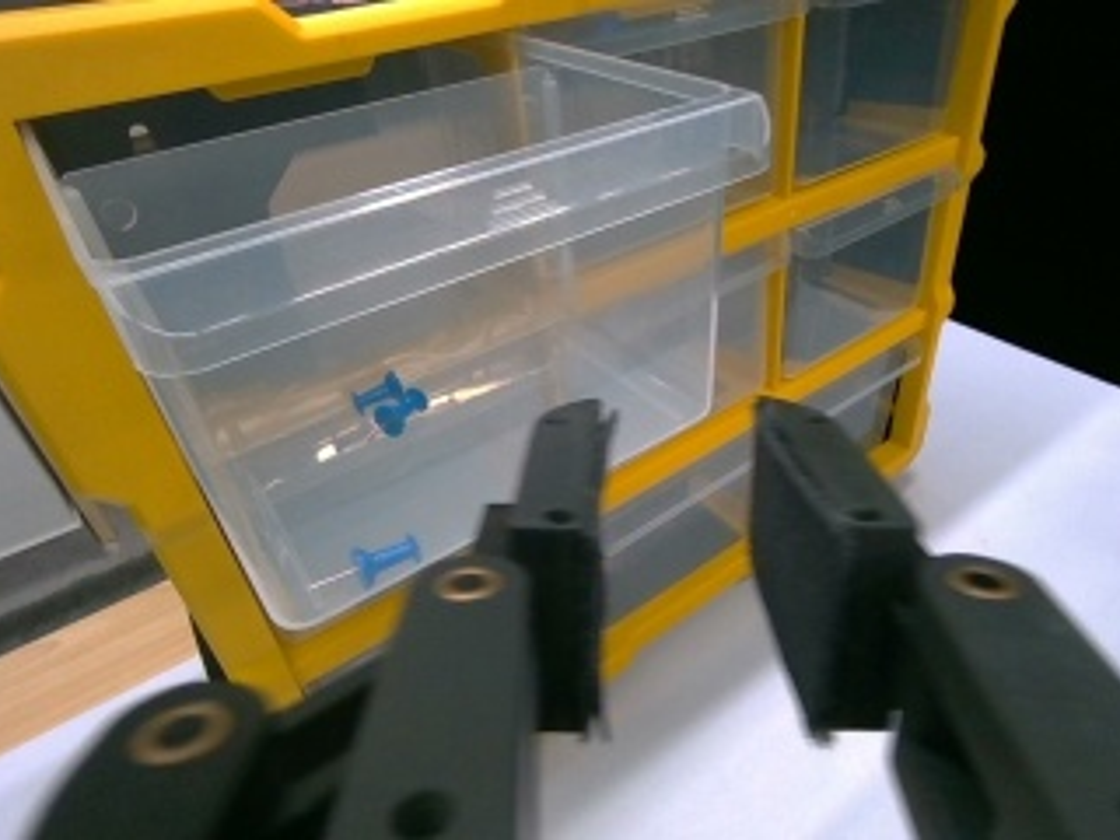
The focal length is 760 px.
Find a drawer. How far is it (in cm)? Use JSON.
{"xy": [446, 274], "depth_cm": 11.4}
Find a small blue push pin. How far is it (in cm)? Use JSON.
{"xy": [372, 561], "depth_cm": 15.1}
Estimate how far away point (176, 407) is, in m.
0.11
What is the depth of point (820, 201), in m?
0.32
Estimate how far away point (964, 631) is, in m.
0.06
